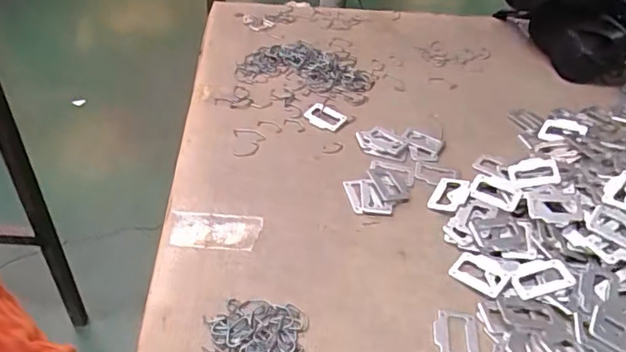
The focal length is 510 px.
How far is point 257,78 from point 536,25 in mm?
510

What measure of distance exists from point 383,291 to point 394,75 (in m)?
0.400

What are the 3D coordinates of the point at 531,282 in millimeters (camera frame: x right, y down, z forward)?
(204, 100, 478)

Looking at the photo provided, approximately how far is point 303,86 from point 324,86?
0.030 m

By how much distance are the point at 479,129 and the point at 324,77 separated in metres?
0.228

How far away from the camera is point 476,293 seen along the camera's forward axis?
47.8 centimetres

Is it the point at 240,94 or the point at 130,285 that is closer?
the point at 240,94

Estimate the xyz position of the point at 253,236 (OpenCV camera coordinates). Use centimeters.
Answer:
(-5.9, 6.0, 51.3)

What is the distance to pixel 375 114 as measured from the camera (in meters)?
0.690

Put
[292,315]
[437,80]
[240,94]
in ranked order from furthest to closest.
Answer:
1. [437,80]
2. [240,94]
3. [292,315]

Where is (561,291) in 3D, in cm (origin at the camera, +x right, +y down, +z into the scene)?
(22.7, 10.6, 46.6)

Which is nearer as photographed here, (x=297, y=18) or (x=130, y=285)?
(x=297, y=18)

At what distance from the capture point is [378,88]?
74.7cm

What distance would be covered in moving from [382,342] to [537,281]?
0.163m

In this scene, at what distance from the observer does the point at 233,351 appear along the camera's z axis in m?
0.410

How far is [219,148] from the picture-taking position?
23.86 inches

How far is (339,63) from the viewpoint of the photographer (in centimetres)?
77.7

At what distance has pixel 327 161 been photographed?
0.609 meters

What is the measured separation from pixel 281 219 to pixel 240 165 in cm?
9.8

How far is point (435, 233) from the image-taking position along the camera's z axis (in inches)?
20.97

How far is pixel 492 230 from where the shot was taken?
52.4 cm

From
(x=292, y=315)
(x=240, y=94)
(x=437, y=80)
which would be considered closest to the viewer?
(x=292, y=315)
